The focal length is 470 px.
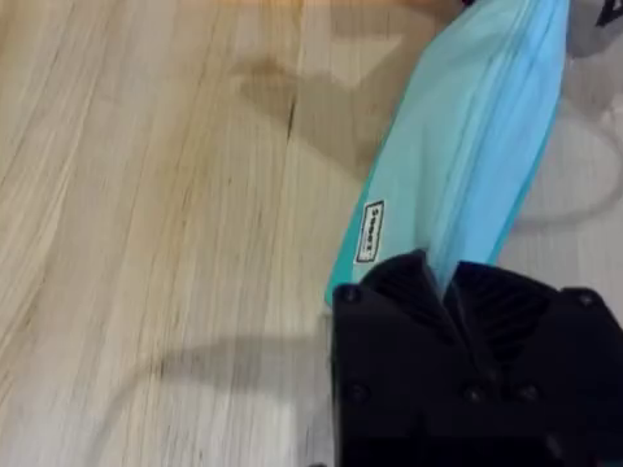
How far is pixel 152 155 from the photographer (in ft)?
1.033

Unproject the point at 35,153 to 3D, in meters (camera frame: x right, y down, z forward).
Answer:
(-0.182, -0.053, 0.318)

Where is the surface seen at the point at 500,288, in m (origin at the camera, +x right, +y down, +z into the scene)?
(0.057, 0.017, 0.142)

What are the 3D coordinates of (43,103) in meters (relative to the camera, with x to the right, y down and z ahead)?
(-0.185, -0.090, 0.332)

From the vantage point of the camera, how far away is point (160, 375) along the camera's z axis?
266 millimetres

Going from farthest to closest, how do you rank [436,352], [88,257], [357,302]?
[88,257], [357,302], [436,352]

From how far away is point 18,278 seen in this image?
0.288 m

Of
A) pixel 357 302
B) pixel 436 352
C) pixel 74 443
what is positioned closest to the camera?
pixel 436 352

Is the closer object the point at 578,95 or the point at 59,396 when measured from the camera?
the point at 59,396

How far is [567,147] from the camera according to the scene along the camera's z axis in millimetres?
306

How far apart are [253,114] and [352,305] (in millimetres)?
221

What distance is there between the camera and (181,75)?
0.336 metres

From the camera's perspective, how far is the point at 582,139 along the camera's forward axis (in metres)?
0.308

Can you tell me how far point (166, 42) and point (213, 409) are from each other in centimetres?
25.6

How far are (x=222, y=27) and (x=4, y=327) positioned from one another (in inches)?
9.66

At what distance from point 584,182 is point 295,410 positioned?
0.227m

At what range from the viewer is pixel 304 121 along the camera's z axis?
32.0cm

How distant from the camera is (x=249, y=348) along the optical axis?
26.9cm

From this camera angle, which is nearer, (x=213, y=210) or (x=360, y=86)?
(x=213, y=210)

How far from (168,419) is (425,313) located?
184mm

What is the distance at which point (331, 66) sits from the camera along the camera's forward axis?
33.5 centimetres

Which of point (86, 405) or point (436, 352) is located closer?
point (436, 352)

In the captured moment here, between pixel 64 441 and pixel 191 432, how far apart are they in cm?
6.8
